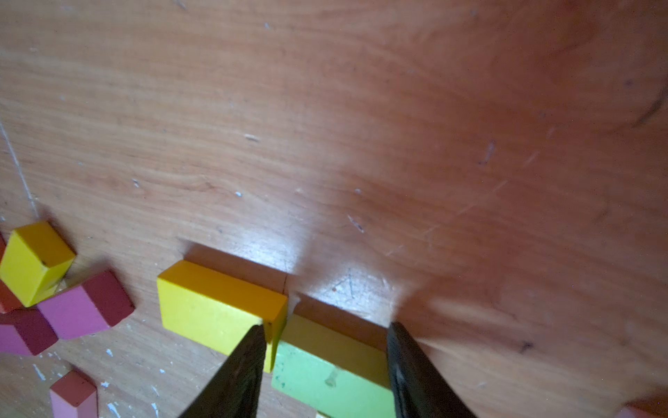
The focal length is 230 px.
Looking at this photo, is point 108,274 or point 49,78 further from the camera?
point 108,274

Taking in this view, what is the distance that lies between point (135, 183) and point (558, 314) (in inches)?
7.12

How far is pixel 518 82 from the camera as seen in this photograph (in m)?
0.063

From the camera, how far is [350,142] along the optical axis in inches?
3.18

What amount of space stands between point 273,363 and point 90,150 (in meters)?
0.133

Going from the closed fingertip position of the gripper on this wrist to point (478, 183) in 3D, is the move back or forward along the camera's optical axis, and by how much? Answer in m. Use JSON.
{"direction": "back", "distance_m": 0.022}

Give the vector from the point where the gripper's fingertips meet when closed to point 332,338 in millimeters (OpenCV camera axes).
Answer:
(1, 4, 9)

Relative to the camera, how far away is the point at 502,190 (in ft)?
0.235

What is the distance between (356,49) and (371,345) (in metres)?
0.107

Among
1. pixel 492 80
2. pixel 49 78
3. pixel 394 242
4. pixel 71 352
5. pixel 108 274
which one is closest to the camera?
pixel 492 80

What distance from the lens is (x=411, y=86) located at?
0.071 metres

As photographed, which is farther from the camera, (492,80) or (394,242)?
(394,242)

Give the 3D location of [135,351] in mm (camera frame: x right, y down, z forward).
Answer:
(-137, 97, 166)

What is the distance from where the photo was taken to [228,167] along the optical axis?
0.097 m

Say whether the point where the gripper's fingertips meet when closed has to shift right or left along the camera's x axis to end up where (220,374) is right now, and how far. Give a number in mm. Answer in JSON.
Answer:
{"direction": "left", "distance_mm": 32}

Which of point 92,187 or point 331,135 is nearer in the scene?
point 331,135

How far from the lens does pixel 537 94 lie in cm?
6.3

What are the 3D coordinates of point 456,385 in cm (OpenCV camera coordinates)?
(5.3, 7.0, 9.7)

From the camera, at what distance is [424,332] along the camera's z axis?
94mm

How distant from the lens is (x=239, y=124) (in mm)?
91

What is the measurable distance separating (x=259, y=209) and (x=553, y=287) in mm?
106

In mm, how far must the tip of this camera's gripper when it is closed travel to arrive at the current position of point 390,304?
28

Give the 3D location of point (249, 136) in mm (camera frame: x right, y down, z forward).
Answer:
(-30, -25, 91)

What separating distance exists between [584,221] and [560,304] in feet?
0.089

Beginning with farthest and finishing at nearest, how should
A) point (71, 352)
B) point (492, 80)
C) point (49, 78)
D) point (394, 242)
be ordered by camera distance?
point (71, 352), point (49, 78), point (394, 242), point (492, 80)

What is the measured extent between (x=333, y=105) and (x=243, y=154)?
4.1 cm

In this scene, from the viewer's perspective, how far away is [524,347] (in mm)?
84
